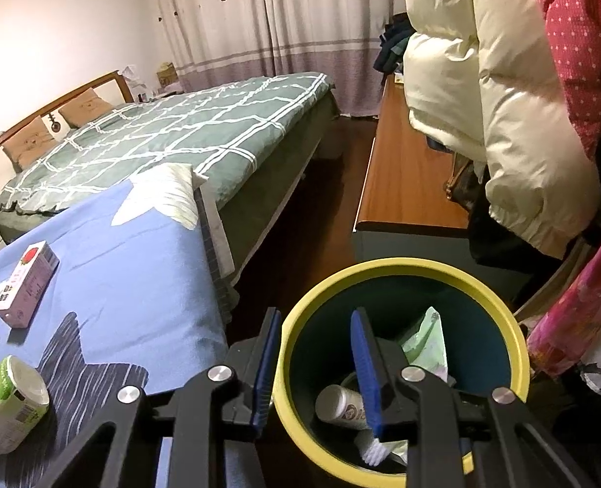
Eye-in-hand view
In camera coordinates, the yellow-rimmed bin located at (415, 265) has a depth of 11.9in.
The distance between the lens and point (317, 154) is 89.3in.
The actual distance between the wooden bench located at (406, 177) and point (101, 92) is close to 115.1in.
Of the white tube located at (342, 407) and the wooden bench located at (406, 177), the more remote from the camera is the wooden bench.
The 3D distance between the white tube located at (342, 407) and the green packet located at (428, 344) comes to 4.5in.
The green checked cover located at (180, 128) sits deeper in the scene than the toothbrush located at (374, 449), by 40.8in.
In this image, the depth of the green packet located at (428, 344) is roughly 11.1in.
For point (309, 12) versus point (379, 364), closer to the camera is point (379, 364).
